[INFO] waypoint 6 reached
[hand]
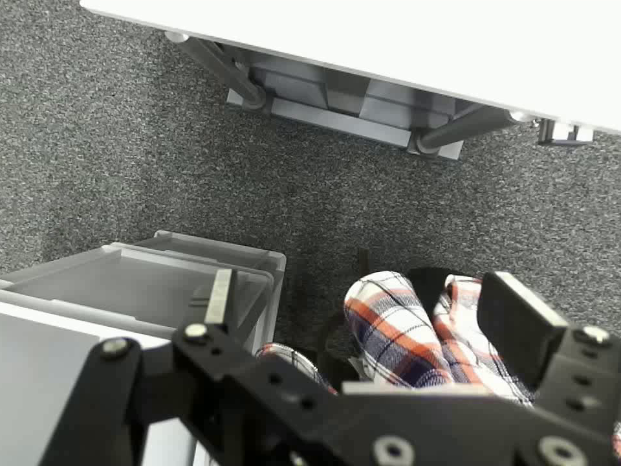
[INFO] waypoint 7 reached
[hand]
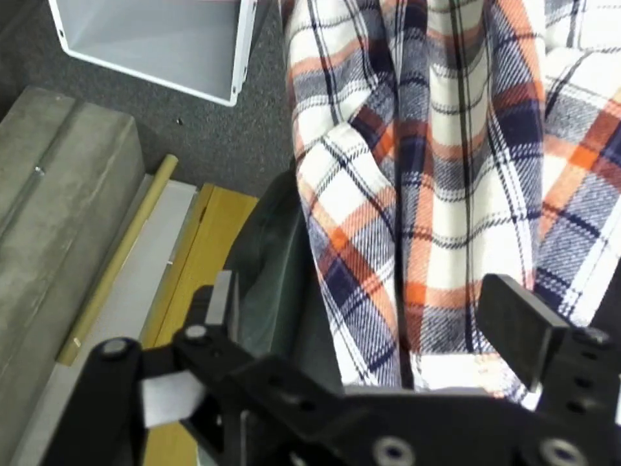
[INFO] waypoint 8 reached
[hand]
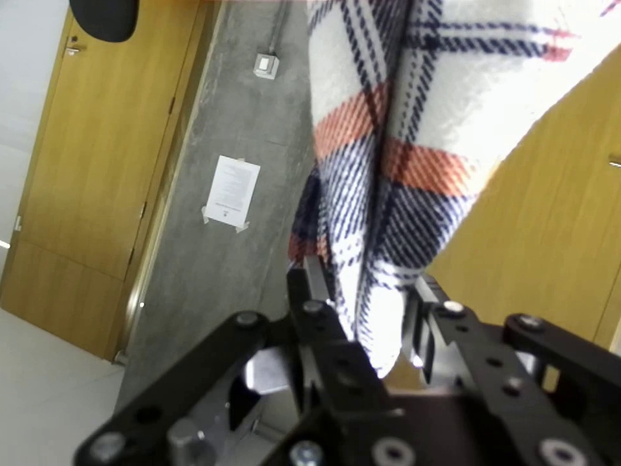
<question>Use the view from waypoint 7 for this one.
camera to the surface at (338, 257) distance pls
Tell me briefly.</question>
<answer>It's roughly 0.28 meters from the lens.</answer>
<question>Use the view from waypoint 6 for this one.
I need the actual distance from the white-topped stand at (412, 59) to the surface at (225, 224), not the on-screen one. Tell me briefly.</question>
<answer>The distance is about 0.86 meters.</answer>
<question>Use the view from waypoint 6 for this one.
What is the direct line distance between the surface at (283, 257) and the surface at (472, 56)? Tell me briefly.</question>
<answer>About 0.80 meters, straight-line.</answer>
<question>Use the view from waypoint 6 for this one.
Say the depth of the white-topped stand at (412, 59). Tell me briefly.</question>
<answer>Roughly 0.49 meters from the viewpoint.</answer>
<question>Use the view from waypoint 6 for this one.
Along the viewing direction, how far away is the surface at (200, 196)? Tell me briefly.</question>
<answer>1.25 meters from the camera.</answer>
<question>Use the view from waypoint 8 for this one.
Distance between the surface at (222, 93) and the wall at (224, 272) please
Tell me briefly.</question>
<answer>Approximately 0.83 meters.</answer>
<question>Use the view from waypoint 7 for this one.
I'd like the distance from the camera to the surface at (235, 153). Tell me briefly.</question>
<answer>I'd say 2.37 meters.</answer>
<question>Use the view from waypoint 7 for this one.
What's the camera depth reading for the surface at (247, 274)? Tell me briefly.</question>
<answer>Looks like 0.36 meters.</answer>
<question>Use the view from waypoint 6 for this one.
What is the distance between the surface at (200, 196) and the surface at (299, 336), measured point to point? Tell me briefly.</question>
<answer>It's about 0.49 meters.</answer>
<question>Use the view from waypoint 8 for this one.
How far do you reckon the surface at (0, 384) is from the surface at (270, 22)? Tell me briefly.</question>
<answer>Around 2.20 meters.</answer>
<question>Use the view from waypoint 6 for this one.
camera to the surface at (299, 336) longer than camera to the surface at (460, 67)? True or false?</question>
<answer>true</answer>
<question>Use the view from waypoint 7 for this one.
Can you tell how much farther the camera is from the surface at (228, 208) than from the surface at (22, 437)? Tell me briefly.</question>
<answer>Approximately 0.68 meters.</answer>
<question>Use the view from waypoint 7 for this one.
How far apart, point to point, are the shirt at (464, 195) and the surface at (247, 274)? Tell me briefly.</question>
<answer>Estimated: 0.17 meters.</answer>
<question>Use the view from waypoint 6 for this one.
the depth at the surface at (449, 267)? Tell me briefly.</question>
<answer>Roughly 1.23 meters from the viewpoint.</answer>
